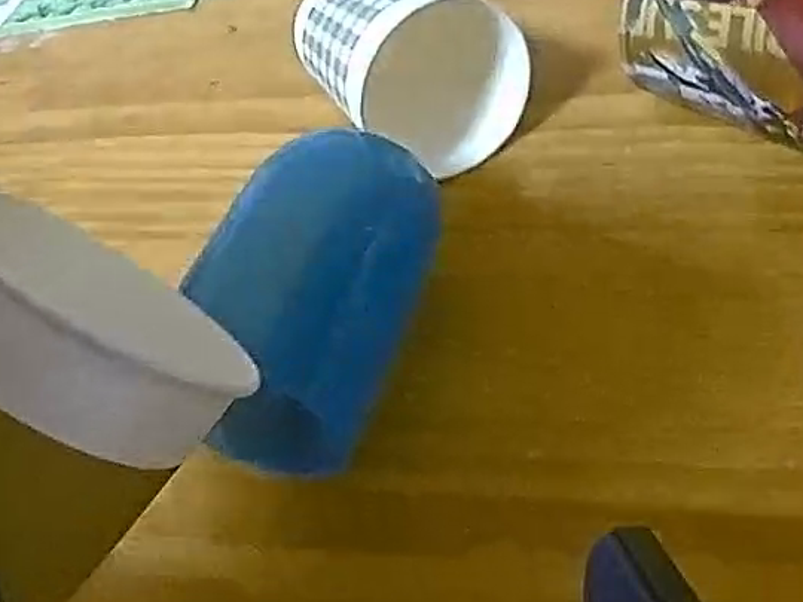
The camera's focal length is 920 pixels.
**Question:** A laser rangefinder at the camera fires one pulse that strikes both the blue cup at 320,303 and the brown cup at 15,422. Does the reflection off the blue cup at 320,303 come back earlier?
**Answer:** No

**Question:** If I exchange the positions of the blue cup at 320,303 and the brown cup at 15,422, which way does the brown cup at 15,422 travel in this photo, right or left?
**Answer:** Right

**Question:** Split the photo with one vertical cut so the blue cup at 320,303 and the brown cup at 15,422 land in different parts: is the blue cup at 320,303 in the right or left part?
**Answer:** Right

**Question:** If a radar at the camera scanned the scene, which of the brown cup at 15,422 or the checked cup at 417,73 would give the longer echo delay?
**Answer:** The checked cup

